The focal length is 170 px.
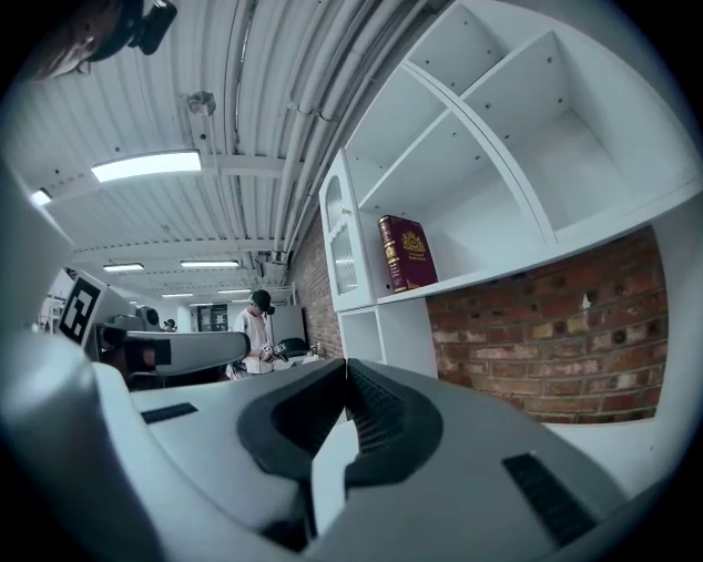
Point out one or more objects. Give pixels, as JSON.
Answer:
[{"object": "ribbed ceiling", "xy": [217, 63]}]

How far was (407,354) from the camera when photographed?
0.482 m

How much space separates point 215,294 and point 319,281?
3.263 meters

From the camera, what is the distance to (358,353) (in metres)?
0.685

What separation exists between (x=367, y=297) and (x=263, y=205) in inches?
97.66

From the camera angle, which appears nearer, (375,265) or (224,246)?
(375,265)

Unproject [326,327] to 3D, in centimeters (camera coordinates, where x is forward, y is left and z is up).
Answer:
(173.9, 26.6, -49.7)

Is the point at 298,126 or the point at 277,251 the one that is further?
the point at 277,251

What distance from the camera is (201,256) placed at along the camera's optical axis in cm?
289.6

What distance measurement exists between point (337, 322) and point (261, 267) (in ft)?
9.403

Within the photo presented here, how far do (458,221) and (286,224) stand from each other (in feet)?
8.614

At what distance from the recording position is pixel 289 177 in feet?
4.480

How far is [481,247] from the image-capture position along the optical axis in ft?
1.330

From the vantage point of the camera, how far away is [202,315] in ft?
10.692

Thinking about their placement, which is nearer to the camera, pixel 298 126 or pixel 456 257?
pixel 456 257

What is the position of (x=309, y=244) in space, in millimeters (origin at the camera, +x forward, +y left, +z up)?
(2211, 565, 498)

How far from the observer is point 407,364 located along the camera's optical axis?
0.474 metres

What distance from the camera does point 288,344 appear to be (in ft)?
7.935
